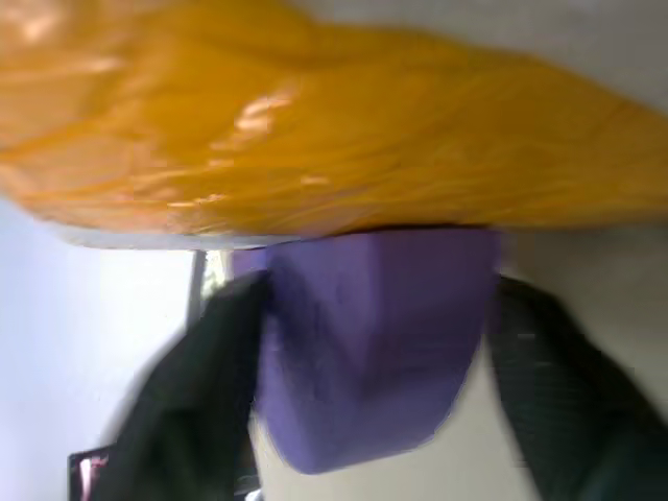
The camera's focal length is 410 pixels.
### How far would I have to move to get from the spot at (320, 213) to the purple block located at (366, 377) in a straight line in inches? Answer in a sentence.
As the crow flies, the spot at (320, 213) to the purple block located at (366, 377) is 1 inch.

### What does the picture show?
A blurry close-up shows a purple block between two dark gripper fingers, with a shiny orange, plastic-looking object above it.

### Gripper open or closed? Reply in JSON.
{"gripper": "partly open, with an object between its fingers"}

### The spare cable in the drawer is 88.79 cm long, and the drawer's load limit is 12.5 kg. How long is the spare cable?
The spare cable is 88.79 cm long.

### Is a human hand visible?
No, none is visible.

